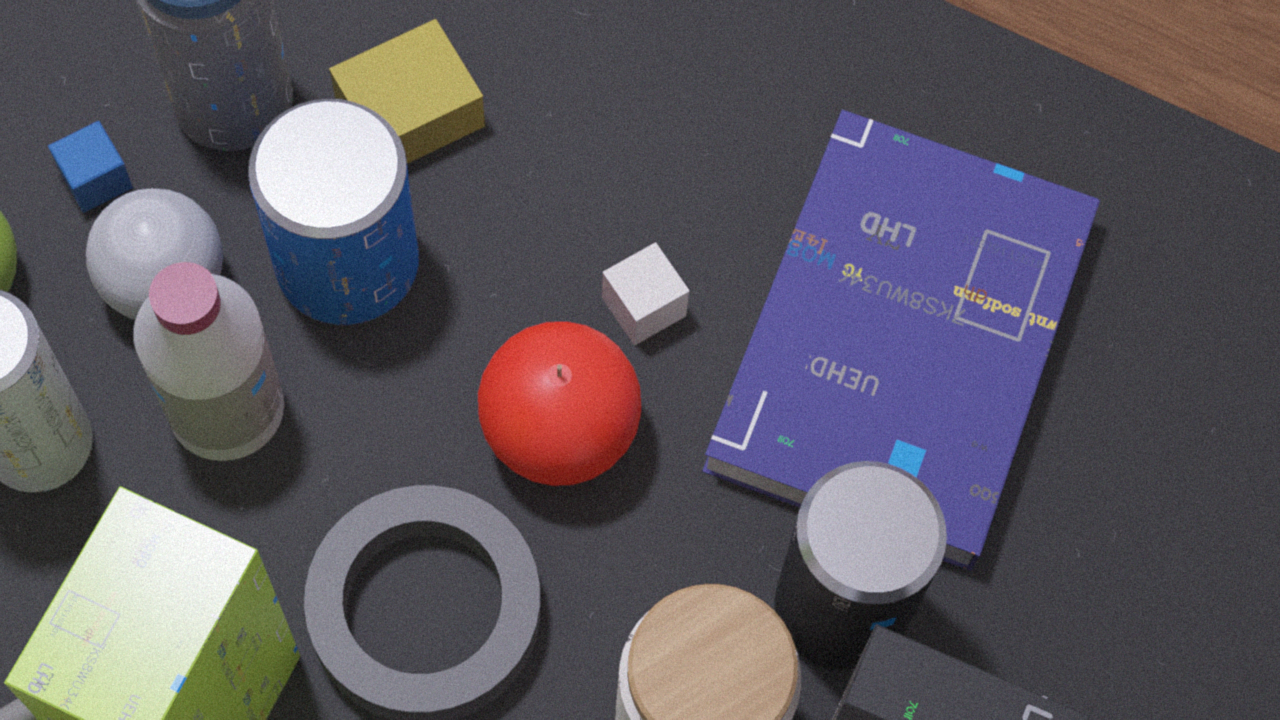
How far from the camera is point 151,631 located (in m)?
0.91

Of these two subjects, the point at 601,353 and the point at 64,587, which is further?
the point at 601,353

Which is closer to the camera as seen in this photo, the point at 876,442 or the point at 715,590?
the point at 715,590

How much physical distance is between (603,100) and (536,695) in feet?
1.07

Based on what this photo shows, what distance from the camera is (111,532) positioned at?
0.93 m

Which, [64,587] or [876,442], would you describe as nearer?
[64,587]

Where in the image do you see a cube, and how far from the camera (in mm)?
[645,293], 1128 mm

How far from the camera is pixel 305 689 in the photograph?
1077 millimetres

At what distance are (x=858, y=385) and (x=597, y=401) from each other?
140 millimetres

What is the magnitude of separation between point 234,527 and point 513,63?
294mm

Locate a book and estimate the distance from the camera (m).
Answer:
(905, 326), 1.132 m

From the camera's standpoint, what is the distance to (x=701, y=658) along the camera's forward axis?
98.3 centimetres

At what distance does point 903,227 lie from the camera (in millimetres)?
1153

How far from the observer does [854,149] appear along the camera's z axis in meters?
1.17

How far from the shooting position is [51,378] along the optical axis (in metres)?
1.03

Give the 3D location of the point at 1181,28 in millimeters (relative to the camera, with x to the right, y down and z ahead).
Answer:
(517, -317, 2155)

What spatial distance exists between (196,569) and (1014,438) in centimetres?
41.4

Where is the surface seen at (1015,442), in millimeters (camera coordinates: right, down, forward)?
(185, 41, 1110)

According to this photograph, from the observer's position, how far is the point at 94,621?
36.01 inches
